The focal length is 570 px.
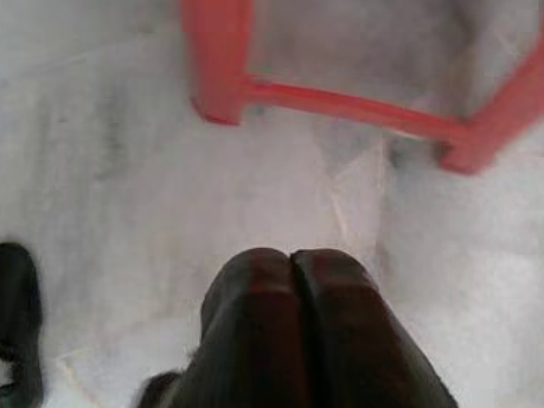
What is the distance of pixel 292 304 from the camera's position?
7.3cm

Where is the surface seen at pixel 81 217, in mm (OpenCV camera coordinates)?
(-219, 16, 643)

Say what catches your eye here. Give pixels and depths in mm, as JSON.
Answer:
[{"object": "red stool", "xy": [383, 22], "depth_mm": 662}]

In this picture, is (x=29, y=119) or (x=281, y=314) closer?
(x=281, y=314)

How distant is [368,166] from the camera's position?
65.0 cm

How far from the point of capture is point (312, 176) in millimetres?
648

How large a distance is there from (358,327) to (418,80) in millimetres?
631

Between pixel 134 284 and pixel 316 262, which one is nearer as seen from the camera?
pixel 316 262

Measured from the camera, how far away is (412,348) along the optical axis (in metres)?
0.069

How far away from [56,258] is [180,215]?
0.491 ft

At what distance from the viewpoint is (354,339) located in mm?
67

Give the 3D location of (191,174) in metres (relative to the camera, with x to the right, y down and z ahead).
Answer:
(-0.093, -0.033, 0.647)

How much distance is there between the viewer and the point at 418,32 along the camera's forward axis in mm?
662

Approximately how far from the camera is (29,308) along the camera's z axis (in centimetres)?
56.2

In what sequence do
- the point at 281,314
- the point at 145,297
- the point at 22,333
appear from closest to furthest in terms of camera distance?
the point at 281,314
the point at 22,333
the point at 145,297

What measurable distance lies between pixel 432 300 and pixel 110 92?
439 mm

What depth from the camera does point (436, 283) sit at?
643mm

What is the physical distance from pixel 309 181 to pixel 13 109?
1.152 ft
